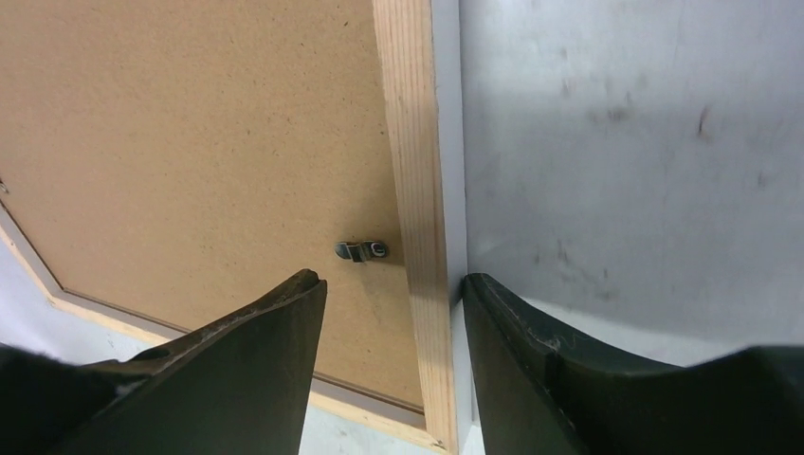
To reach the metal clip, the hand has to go left.
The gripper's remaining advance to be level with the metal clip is 0.014m.
